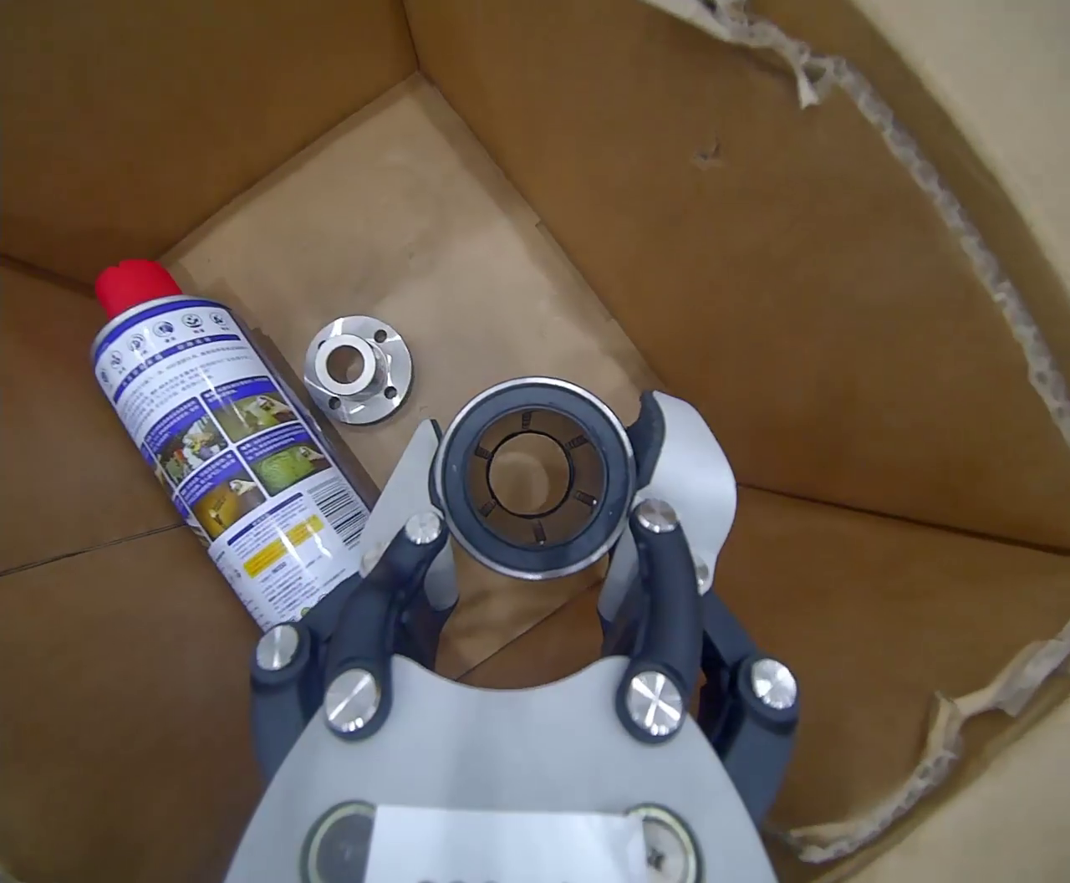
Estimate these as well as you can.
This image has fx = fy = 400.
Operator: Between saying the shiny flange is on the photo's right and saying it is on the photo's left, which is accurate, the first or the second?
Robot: The second
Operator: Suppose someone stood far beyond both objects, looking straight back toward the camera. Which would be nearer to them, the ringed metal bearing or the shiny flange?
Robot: The shiny flange
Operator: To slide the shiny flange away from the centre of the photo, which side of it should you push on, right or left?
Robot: Right
